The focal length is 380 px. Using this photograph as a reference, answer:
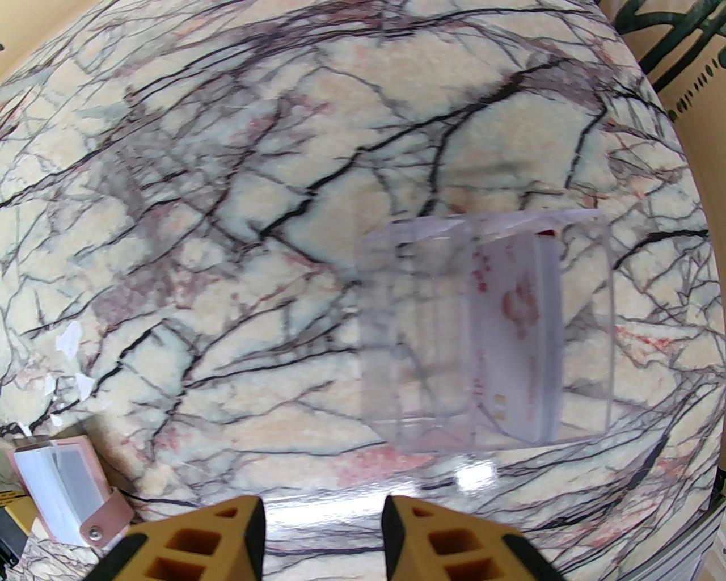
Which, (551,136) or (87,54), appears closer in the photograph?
(551,136)

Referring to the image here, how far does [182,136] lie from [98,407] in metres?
0.201

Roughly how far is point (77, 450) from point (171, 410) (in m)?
0.095

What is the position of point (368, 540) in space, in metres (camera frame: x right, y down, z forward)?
(0.025, 0.155, 0.200)

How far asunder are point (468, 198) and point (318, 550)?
23.6 centimetres

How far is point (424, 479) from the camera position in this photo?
7.80 inches

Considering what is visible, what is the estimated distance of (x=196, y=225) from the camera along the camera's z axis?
8.74 inches

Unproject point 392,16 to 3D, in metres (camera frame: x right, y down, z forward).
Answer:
(0.046, -0.197, 0.212)

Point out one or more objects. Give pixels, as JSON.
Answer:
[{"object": "clear box", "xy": [488, 333]}]

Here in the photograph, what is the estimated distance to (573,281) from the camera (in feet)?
0.626

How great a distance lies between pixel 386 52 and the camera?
21.1 cm

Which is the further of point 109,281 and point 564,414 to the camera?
point 109,281

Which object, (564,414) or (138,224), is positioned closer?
(564,414)

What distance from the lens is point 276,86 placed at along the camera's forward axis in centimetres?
22.0

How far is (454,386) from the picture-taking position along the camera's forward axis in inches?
7.81

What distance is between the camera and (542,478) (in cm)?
18.7

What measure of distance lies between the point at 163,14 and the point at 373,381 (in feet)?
1.126

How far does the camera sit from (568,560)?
17.8 cm
